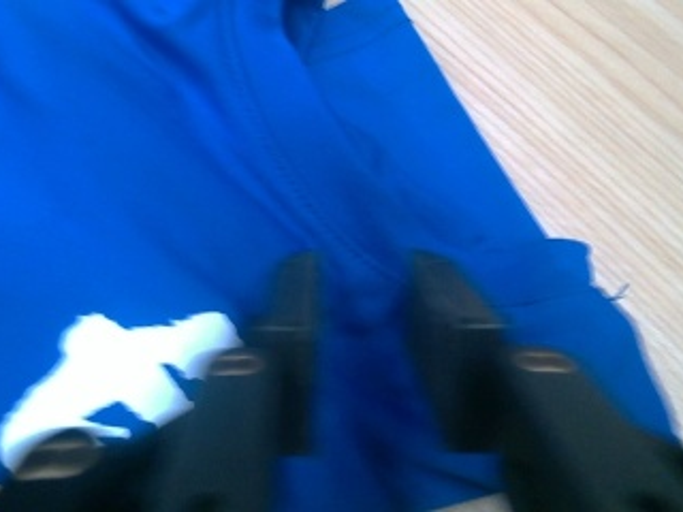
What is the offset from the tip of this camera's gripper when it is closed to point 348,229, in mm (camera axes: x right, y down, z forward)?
(-2, -13, -5)

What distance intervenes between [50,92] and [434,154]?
9.8 cm

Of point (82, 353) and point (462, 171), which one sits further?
point (462, 171)

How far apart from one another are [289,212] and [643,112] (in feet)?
0.402

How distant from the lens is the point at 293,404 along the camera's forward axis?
0.070m

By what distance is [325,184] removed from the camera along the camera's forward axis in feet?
0.367

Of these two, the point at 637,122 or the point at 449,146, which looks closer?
the point at 449,146

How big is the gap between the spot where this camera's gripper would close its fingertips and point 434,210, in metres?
0.026

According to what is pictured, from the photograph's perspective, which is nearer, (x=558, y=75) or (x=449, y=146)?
(x=449, y=146)

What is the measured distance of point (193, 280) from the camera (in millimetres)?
99

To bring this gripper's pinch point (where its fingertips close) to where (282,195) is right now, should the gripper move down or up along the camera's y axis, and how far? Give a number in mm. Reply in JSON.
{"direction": "up", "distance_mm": 21}

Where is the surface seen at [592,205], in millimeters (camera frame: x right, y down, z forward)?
(72, -15, 137)

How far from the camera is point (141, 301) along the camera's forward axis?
0.096m

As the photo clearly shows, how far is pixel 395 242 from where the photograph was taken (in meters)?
0.107

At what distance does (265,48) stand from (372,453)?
3.97 inches

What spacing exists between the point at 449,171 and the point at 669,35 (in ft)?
0.371

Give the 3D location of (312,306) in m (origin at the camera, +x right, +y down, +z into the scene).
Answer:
(-0.005, 0.008, 0.077)

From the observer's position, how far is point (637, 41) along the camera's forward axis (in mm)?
164

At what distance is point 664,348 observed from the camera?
124 millimetres

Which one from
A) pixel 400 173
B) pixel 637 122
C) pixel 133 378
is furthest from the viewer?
pixel 637 122

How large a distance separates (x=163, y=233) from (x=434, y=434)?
71mm

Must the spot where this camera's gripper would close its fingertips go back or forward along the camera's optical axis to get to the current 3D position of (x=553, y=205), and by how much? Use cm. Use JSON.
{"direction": "forward", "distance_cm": 2.3}

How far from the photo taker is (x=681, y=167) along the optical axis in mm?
146

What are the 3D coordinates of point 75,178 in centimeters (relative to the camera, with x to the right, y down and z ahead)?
(-6.2, -1.8, 10.4)

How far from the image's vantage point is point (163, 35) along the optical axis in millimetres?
122

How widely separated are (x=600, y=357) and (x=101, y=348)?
10.4cm

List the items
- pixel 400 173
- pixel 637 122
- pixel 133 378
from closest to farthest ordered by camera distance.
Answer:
pixel 133 378, pixel 400 173, pixel 637 122
